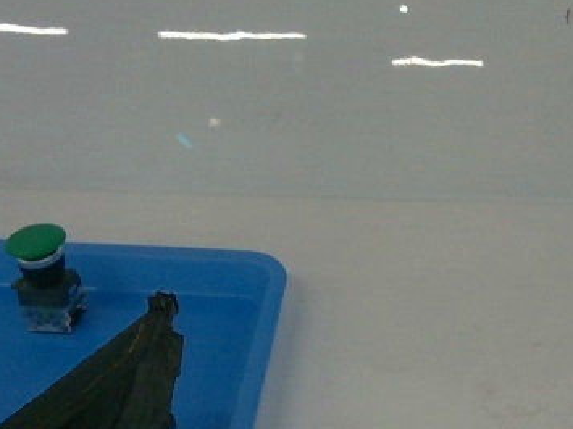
Fingertips: closer than 20 centimeters to the green button near (36,242)? (Y/N)
Answer: N
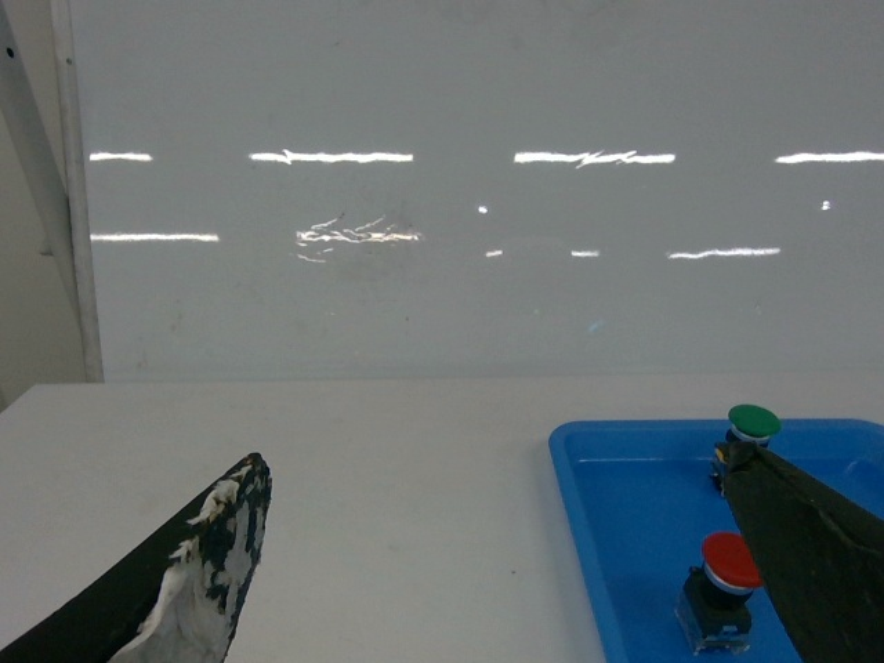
Fingertips: closer than 100 centimeters to the green button near (753,423)? (Y/N)
Answer: Y
